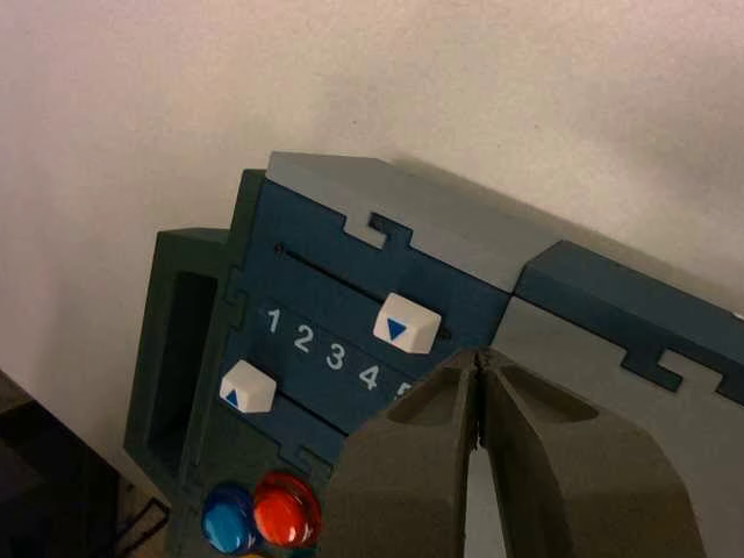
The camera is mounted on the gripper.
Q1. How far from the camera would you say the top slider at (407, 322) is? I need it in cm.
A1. Approx. 15.1 centimetres

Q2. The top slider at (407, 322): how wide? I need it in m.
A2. Approx. 0.020 metres

